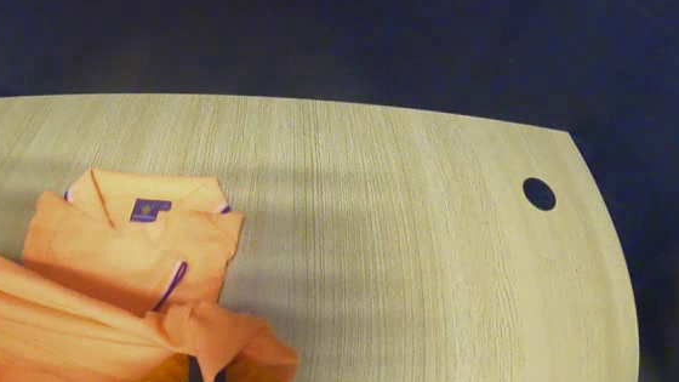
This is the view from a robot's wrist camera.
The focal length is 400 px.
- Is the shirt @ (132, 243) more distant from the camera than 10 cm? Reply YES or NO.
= YES
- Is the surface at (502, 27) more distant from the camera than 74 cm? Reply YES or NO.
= NO
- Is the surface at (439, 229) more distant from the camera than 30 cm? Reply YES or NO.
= YES
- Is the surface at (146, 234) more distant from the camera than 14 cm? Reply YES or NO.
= YES
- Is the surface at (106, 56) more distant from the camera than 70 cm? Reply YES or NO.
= NO
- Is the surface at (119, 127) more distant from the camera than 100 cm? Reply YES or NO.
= NO
